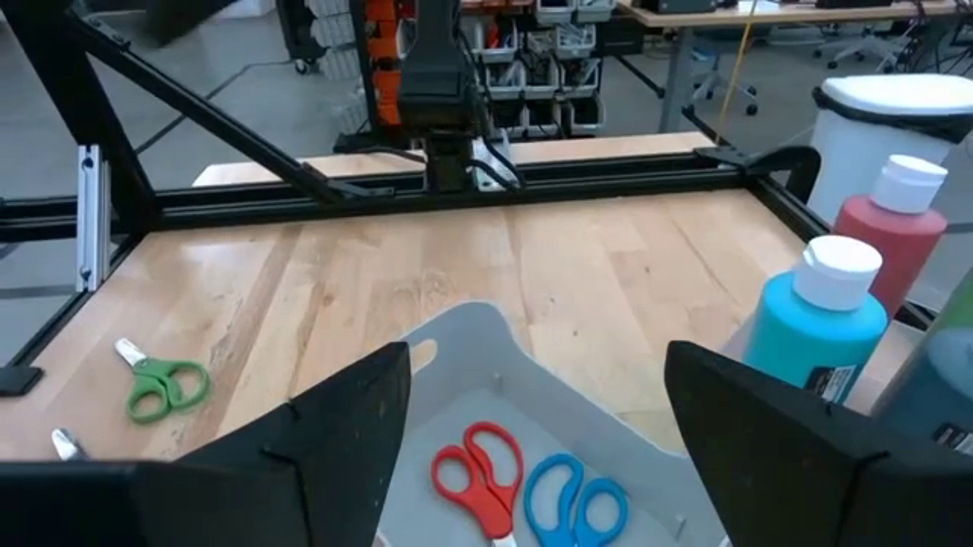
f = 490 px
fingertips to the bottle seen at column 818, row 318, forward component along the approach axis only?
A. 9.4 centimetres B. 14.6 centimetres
A.
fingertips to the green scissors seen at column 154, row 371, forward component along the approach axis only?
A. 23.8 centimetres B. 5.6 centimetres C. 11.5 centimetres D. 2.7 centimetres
A.
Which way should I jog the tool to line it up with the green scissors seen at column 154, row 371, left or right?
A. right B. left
B.
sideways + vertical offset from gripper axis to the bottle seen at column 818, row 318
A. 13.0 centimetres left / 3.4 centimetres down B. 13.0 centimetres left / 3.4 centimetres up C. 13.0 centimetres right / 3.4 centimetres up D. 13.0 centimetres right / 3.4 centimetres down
D.
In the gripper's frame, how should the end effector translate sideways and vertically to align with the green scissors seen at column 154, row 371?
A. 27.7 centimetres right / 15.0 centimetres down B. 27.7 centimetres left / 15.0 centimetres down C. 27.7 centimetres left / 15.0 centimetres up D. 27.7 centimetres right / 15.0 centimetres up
B.
